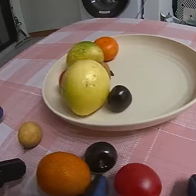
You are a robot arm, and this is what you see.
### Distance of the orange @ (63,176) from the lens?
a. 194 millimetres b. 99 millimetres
b

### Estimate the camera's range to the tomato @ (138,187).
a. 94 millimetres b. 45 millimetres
a

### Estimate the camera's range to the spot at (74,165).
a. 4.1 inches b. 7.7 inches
a

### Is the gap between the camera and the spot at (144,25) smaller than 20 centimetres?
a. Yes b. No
b

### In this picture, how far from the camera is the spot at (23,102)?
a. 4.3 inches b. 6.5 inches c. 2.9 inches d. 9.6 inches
d

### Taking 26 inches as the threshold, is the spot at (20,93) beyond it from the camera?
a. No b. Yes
a

